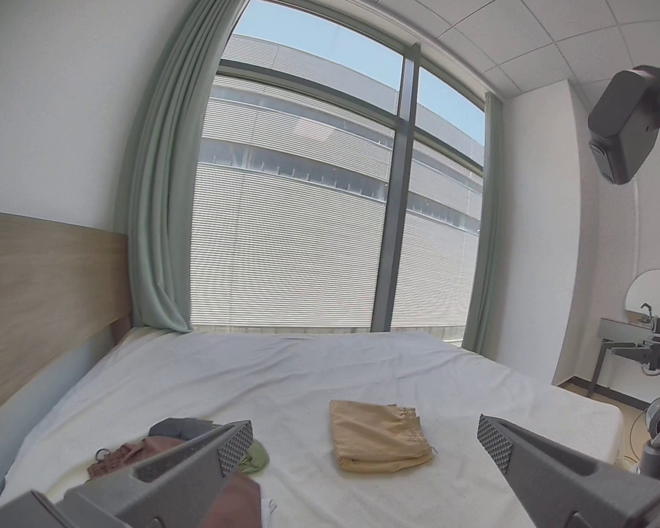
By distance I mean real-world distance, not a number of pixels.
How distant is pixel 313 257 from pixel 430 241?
0.99 metres

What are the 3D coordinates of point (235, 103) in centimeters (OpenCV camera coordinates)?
(-62.1, -103.6, 139.8)

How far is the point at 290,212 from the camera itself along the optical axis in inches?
60.91

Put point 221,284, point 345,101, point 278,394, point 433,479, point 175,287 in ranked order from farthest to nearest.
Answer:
1. point 345,101
2. point 221,284
3. point 175,287
4. point 278,394
5. point 433,479

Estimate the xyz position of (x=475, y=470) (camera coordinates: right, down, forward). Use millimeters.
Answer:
(328, 471, 365)

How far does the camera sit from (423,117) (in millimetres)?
1932

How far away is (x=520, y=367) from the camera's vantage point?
1.57 meters

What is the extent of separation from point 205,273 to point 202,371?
27.10 inches

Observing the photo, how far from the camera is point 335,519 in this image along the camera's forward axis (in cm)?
27.6

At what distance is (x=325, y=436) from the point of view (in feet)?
1.68

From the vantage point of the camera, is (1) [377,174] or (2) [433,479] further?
(1) [377,174]

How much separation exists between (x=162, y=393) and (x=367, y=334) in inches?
48.75

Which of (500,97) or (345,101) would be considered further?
(500,97)

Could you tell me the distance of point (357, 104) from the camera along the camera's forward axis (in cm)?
165.2

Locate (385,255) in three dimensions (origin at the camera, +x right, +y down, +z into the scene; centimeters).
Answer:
(41.3, -7.2, 178.0)

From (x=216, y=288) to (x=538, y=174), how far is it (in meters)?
2.69

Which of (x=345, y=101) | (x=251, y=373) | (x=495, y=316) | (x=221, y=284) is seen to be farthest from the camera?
(x=495, y=316)

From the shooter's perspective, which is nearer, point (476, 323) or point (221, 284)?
point (221, 284)

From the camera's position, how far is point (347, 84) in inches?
65.83

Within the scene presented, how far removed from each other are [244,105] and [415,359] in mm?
1848

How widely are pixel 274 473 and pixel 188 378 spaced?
480 mm

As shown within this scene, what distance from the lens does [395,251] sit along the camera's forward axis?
1711 millimetres

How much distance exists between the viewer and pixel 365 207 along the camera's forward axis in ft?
5.83
